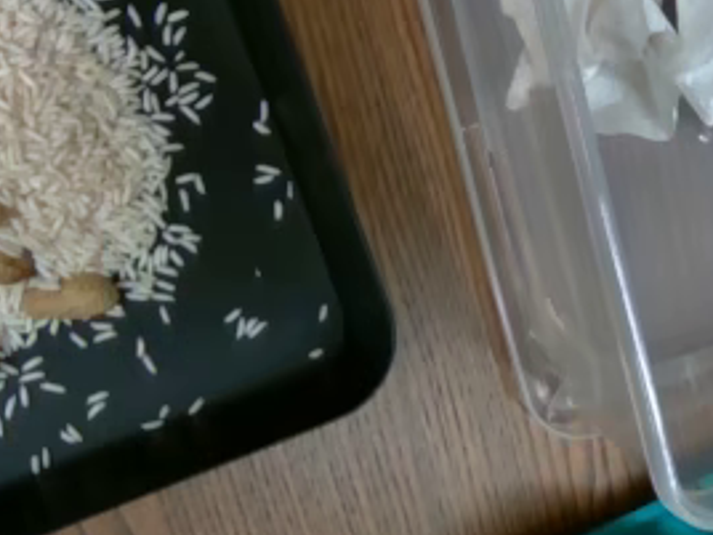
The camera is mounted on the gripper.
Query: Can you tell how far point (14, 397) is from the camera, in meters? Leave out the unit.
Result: 0.283
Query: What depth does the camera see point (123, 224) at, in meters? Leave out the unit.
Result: 0.282
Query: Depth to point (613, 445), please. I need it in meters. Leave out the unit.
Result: 0.317
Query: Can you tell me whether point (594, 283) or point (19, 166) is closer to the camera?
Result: point (594, 283)
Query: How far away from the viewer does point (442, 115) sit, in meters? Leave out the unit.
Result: 0.300
